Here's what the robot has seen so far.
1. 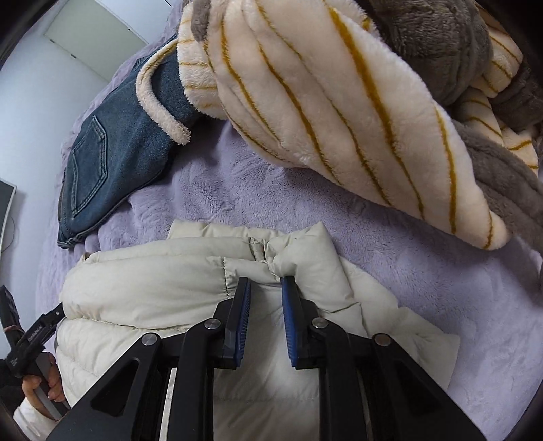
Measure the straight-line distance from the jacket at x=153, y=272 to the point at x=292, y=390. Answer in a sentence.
They're about 0.106 m apart.
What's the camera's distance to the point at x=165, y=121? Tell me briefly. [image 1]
Maybe 0.147 m.
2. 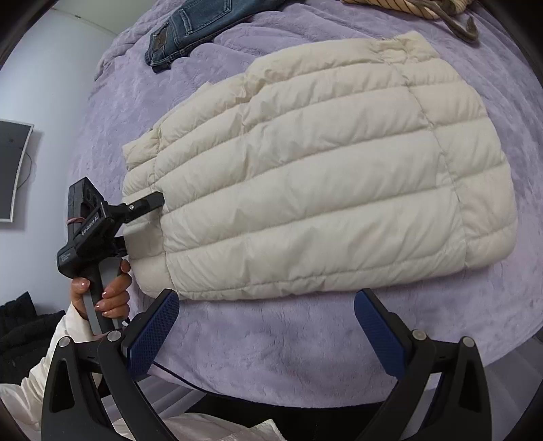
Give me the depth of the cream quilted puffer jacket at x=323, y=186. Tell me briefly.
Roughly 0.148 m from the viewpoint.
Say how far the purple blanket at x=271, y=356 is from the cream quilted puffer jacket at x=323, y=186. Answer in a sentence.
It comes to 0.195 m.
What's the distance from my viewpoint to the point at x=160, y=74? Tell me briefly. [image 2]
Around 0.338 m.
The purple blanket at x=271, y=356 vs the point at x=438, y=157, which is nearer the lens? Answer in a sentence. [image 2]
The point at x=438, y=157 is in front.
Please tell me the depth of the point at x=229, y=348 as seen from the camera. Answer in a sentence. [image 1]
The point at x=229, y=348 sits about 0.066 m away.
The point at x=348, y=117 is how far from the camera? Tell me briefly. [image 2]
0.135 m from the camera.
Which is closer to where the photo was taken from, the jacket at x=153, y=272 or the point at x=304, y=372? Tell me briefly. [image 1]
Going with the point at x=304, y=372.
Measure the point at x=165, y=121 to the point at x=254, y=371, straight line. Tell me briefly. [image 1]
approx 0.193 m
